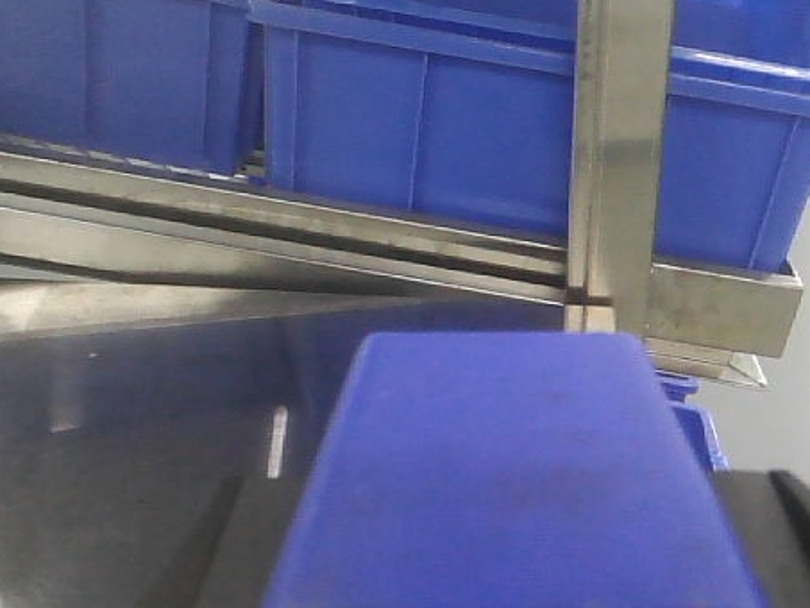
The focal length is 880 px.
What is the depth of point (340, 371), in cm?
58.0
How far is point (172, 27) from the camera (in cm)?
73.6
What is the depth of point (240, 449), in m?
0.497
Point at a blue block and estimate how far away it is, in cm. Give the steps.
Position in the image: (512, 573)
Opposite edges: (286, 542), (735, 542)
Size in pixels = 735 - 286 = 449 px
True size ≈ 3.9 cm
Distance = focal length * true size / size in pixels = 880 * 3.9 / 449 = 7.6 cm
